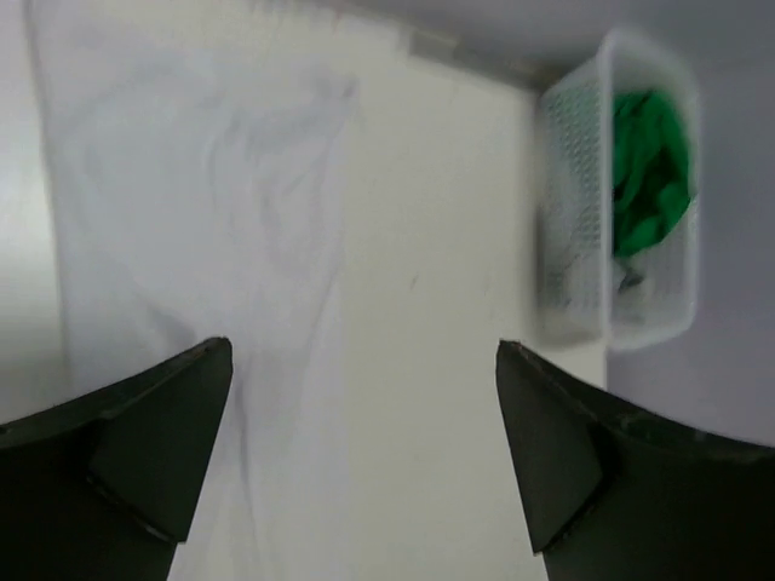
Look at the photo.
**Question:** Question for the scene: gripper goes 3.5 inches ahead in its facing direction — is the white fabric at pixel x=191, y=162 still beyond it? (yes/no)
**Answer:** Yes

**Question:** Do I correct left or right to get aligned with the white fabric at pixel x=191, y=162?
**Answer:** left

